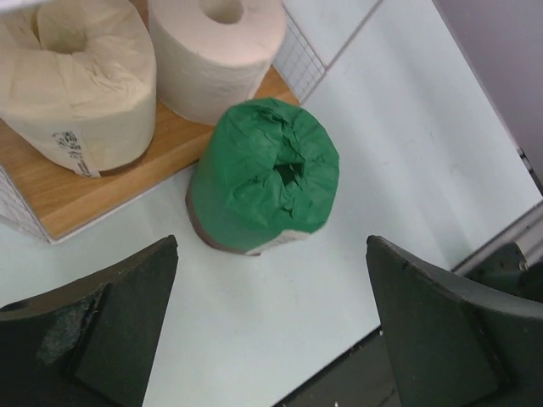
hmm, the bare white roll at pixel [215, 46]... left of my hand or right? Format: JSON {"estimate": "left"}
How far does the hand need to go straight ahead to be even with the green roll at pixel [263, 188] in mm? Format: JSON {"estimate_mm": 69}
Where along the depth axis is the bare white roll at pixel [215, 46], counting from the camera in mm? Format: JSON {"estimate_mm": 258}
How much do the fingers need to go left or right to get in line with the green roll at pixel [263, 188] in mm? Format: JSON Count left as positive. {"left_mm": 5}
